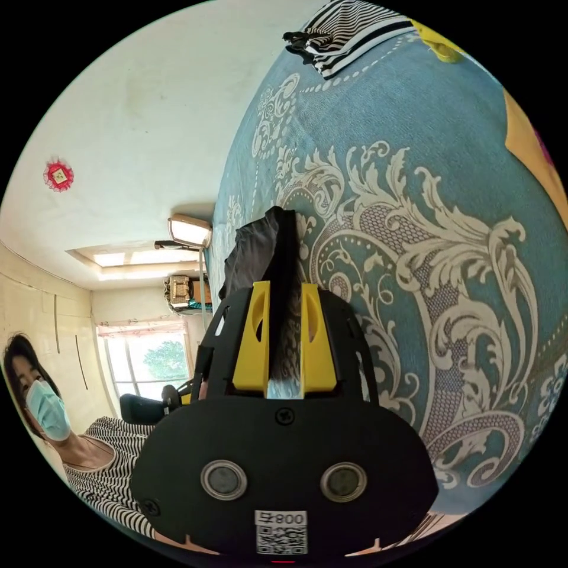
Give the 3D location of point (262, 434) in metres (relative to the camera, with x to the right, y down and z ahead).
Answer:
(-0.007, 0.045, 0.039)

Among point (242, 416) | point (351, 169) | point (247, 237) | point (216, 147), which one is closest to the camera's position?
point (242, 416)

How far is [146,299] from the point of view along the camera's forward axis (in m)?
2.566

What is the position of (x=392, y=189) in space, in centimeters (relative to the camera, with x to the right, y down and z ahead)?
(7.2, -6.7, 8.7)

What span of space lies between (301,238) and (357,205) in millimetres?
85

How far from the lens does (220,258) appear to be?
2.670 feet

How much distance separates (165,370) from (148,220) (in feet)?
10.601

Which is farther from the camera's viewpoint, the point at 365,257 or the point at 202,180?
the point at 202,180

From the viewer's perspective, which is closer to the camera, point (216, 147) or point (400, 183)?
point (400, 183)

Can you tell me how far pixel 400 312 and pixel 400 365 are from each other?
0.037 meters

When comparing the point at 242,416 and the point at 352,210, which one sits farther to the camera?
the point at 352,210

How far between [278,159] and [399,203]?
8.96 inches

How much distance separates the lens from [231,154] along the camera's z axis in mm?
538

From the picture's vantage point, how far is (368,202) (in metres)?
0.105

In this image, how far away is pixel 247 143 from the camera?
0.376 m

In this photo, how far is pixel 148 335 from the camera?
2.515 m

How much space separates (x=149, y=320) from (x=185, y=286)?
1.268 m

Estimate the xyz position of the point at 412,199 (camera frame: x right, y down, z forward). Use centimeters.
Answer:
(7.9, -5.6, 7.7)

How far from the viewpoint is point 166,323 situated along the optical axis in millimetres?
2691

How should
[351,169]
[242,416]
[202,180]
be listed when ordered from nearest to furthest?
1. [242,416]
2. [351,169]
3. [202,180]

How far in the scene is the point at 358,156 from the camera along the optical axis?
10.4cm

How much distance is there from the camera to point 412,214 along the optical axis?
0.080 m

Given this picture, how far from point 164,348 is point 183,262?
6.463 feet
